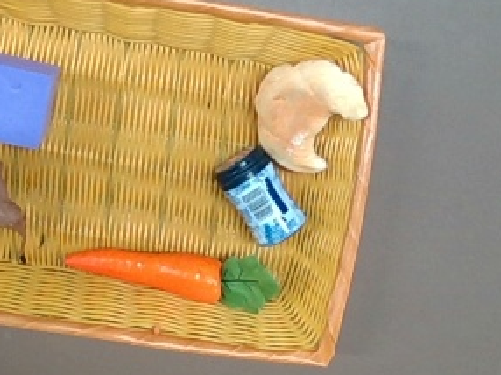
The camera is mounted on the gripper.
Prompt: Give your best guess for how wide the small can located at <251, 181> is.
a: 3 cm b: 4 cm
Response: b

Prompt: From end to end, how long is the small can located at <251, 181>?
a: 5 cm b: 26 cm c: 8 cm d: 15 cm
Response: c

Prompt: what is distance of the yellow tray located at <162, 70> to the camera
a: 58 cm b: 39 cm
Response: a

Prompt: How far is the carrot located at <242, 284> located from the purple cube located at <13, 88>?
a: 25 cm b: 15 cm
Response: a

